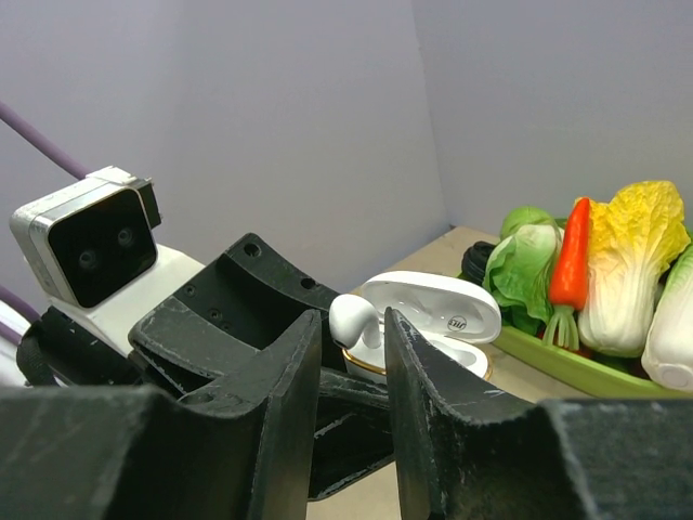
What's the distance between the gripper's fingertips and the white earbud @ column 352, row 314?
0.005 metres

